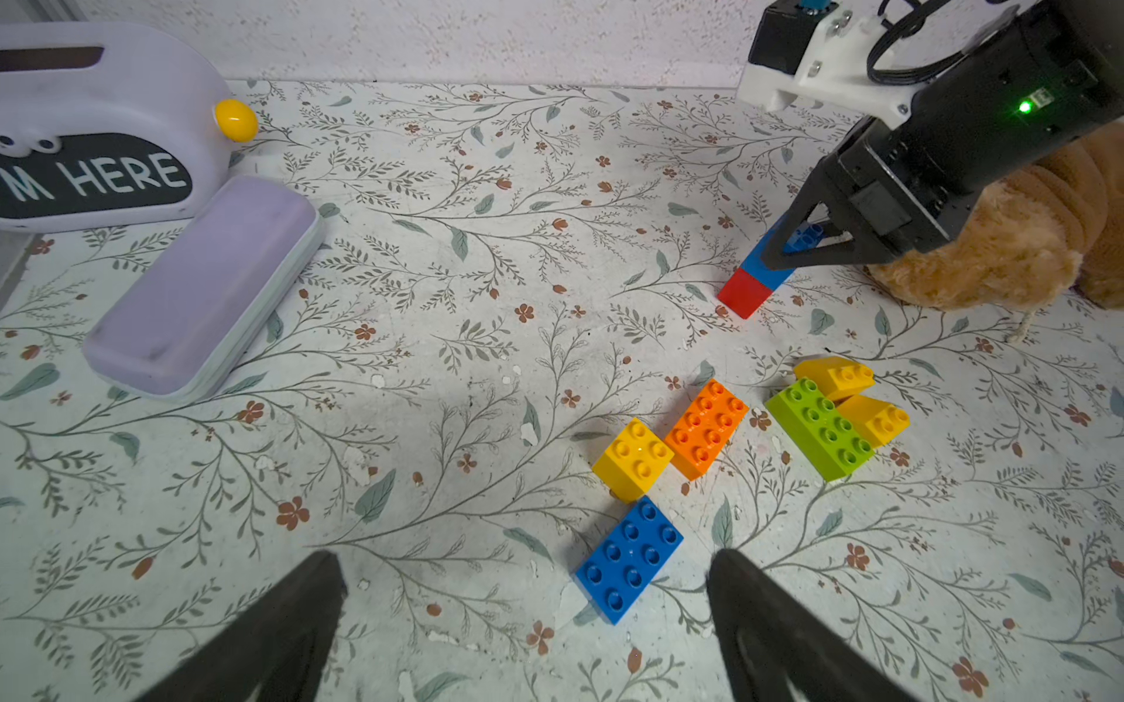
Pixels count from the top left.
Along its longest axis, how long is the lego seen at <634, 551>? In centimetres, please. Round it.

6

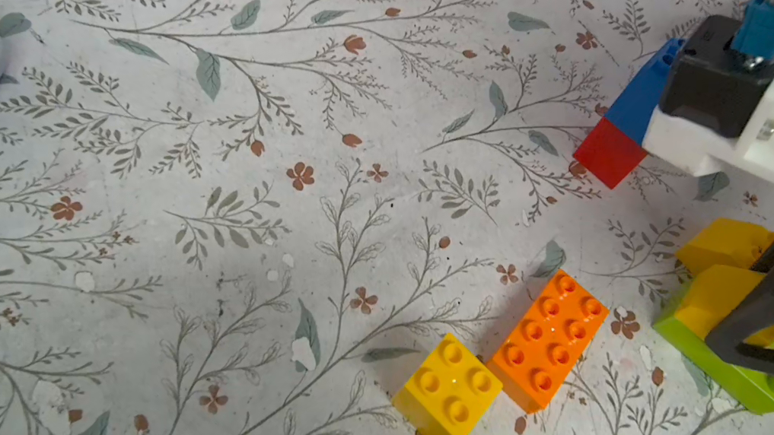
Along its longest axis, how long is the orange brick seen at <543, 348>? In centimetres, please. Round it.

6

